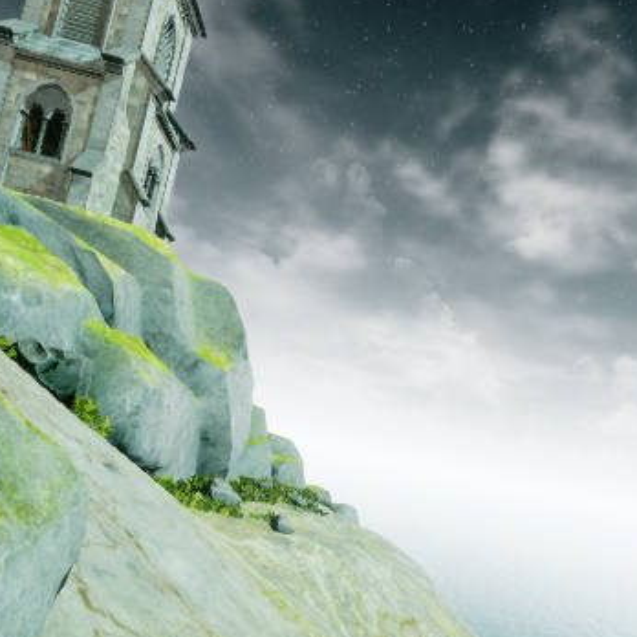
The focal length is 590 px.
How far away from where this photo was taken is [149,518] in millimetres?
6876

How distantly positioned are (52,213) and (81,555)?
16531 mm

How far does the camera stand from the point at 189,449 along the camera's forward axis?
18434mm

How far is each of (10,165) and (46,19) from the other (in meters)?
6.71

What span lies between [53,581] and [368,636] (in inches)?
390

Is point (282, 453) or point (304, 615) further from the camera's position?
point (282, 453)

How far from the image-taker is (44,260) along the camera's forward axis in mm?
15147

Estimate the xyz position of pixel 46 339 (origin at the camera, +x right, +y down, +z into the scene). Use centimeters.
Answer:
(-573, 64, 1364)

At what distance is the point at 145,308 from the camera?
18887 millimetres

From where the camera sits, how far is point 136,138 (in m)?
27.2

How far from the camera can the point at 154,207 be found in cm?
3005

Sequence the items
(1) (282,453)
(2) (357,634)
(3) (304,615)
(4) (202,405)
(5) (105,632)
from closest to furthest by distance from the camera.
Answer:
(5) (105,632) < (3) (304,615) < (2) (357,634) < (4) (202,405) < (1) (282,453)

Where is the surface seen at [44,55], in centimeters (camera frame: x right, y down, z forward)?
(-1053, -996, 2716)

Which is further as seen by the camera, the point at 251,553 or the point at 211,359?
the point at 211,359

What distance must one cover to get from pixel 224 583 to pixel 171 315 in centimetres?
1302

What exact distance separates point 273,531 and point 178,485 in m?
3.64

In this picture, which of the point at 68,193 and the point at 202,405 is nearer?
the point at 202,405

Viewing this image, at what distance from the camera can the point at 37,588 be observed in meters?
3.92

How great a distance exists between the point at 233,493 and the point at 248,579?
882 cm

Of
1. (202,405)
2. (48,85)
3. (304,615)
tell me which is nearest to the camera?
(304,615)

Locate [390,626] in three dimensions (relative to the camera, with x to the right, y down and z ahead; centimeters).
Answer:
(171, 739, 1284)

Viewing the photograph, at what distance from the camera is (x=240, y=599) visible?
6.80m

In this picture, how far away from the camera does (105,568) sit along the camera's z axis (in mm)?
5095
